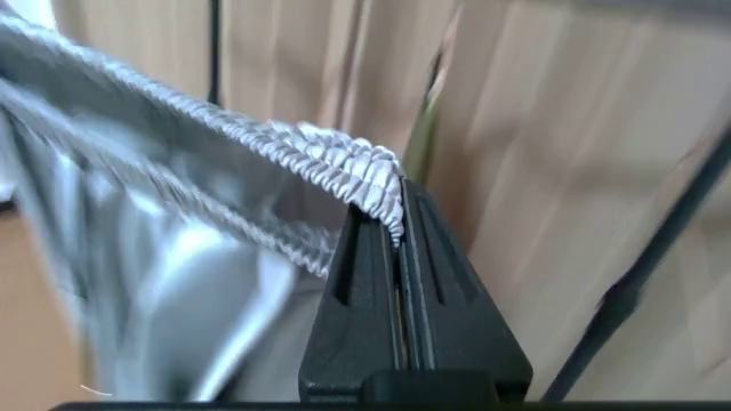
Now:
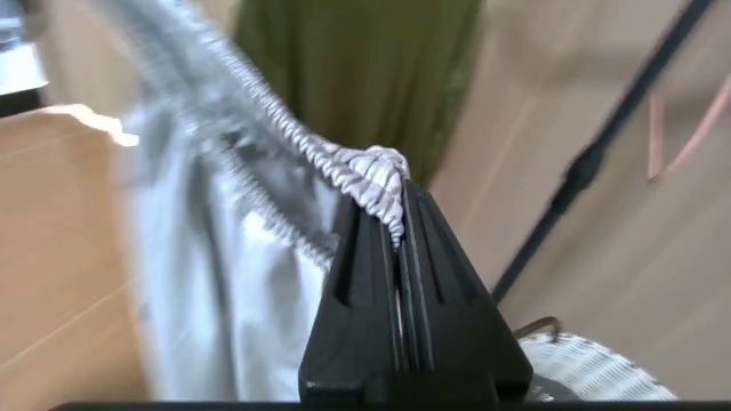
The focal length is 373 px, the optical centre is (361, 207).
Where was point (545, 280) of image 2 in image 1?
[583, 387]
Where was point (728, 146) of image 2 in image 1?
out of view
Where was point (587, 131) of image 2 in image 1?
[614, 238]
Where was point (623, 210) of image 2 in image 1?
[661, 317]
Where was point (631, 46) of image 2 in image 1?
[649, 161]
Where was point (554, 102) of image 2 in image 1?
[577, 210]
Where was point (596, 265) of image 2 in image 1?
[639, 373]
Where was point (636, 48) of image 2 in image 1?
[655, 163]
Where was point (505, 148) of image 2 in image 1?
[530, 252]
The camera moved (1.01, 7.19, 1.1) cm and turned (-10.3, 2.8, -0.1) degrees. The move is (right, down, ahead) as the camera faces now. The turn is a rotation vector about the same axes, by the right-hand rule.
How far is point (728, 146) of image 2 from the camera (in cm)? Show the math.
In image 1: out of view, so can't triangulate
Estimated depth ≈ 60.1 cm
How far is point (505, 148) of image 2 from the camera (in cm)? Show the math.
In image 1: (530, 252)
Lens distortion: small
Corrected for the turn = (530, 252) rotated by (10.3, -2.8, 0.1) degrees = (508, 185)
Disparity in y = 185 − 148 = 37 px
Pixels from centre = 185 − 207 = -22 px
Depth = (focal length × move down − pixels from centre × move ahead) ÷ disparity = (373 × 7.19 − (-22) × 1.1) ÷ 37 = (2681.87 − (-24.2)) ÷ 37 = 2706.07 ÷ 37 = 73.1 cm
